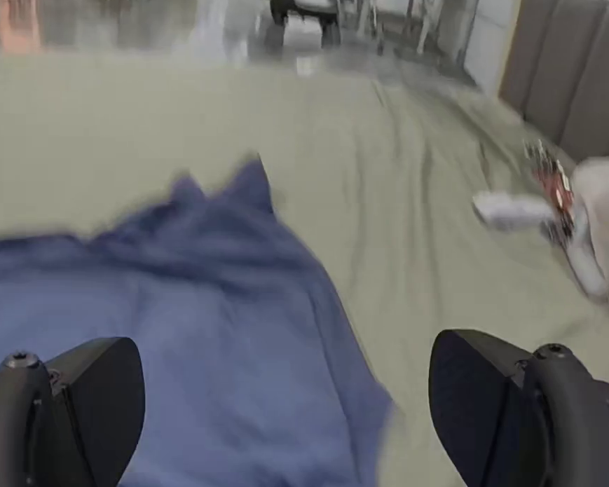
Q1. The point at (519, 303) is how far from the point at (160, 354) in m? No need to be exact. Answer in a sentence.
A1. The 3D distance between the point at (160, 354) and the point at (519, 303) comes to 0.37 meters.

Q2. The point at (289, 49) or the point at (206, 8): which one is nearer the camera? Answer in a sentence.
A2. Comparing how far the point at (289, 49) and the point at (206, 8) are from the camera, the nearer is the point at (289, 49).

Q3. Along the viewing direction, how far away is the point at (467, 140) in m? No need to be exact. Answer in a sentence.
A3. From where the picture was taken, the point at (467, 140) is about 0.70 meters away.

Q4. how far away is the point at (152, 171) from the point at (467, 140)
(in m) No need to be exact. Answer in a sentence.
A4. A straight line from the point at (467, 140) to the point at (152, 171) would be 0.56 meters long.

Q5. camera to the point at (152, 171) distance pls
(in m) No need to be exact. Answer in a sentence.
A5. The camera's distance to the point at (152, 171) comes out to 0.50 meters.

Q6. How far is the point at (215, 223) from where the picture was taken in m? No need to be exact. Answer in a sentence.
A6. The point at (215, 223) sits 0.41 meters from the camera.

